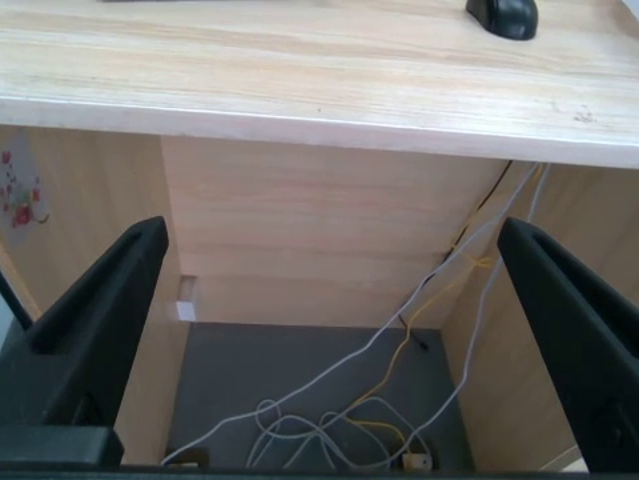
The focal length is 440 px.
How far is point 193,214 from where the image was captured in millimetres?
947

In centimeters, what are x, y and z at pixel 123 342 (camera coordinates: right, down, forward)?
(-4.5, 2.3, 10.0)

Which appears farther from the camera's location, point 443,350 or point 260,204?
point 443,350

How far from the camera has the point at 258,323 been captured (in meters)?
1.25

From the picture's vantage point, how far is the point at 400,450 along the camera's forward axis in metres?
1.08

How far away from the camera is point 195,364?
3.808 ft

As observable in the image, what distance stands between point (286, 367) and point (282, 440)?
189 mm

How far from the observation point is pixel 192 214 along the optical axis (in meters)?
0.95

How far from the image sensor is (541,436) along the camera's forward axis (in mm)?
861

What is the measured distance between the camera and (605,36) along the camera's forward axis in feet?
1.46

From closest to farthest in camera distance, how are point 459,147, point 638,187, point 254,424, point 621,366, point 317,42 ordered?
point 621,366 → point 459,147 → point 317,42 → point 638,187 → point 254,424

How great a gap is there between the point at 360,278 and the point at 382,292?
0.09m

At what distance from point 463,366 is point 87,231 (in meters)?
0.99

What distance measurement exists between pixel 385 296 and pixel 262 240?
1.260 ft

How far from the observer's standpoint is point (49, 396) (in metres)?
0.07

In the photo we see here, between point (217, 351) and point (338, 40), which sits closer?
point (338, 40)

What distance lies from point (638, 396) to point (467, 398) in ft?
3.83

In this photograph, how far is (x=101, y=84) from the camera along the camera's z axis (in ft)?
0.85

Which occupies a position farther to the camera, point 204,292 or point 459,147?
point 204,292

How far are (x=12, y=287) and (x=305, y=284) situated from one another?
31.63 inches

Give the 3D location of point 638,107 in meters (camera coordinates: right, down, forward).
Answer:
(0.225, -0.093, 0.320)

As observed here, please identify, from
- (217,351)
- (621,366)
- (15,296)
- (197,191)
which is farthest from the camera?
(217,351)

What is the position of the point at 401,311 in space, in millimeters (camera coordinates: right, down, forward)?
(228, 200, 1237)
